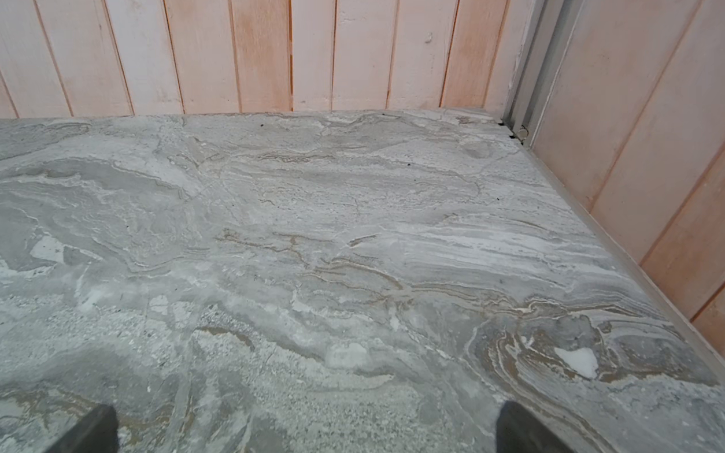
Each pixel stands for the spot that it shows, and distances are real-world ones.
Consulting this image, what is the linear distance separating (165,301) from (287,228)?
0.10 meters

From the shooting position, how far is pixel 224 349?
0.22 meters

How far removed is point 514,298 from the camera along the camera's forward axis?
0.27 metres

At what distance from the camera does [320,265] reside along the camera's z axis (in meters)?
0.28

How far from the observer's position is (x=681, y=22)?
0.33 meters

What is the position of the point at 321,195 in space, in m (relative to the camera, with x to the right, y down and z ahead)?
(-0.039, -0.026, 0.337)

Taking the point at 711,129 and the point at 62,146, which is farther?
the point at 62,146

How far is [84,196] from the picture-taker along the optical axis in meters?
0.31

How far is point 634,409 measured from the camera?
227mm

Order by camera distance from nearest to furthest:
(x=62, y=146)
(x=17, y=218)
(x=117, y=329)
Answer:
(x=117, y=329), (x=17, y=218), (x=62, y=146)

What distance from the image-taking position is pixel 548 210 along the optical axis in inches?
13.57

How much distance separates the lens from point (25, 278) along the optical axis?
0.24 m

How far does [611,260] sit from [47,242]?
16.41 inches

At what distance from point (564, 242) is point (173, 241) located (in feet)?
0.97

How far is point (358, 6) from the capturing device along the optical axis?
0.42 meters

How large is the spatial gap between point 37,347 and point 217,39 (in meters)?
0.34

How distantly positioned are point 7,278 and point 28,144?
201 millimetres

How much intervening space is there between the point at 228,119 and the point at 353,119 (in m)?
0.14

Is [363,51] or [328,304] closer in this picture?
[328,304]

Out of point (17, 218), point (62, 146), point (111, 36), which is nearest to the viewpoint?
point (17, 218)

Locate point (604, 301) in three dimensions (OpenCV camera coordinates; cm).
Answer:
(15.1, 4.4, 27.9)

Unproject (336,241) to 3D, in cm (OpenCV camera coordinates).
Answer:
(-2.3, 1.0, 29.7)

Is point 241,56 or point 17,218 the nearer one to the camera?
point 17,218
